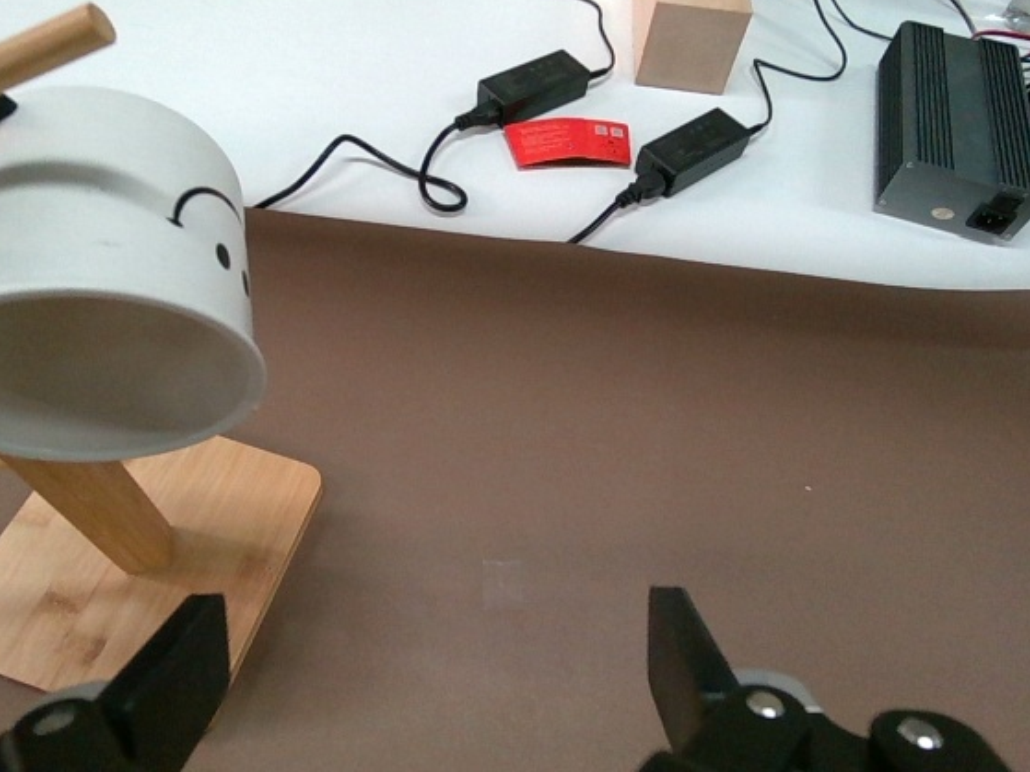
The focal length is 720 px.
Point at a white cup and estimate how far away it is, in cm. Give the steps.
Position in the image: (94, 343)
Endpoints: (78, 89), (78, 459)
Span in pixels = 459 - 89 = 370 px
Actual span: about 11.9 cm
Distance = focal length * actual span / span in pixels = 720 * 11.9 / 370 = 23.2 cm
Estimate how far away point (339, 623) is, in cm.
40.6
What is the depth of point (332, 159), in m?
0.65
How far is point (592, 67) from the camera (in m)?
0.76
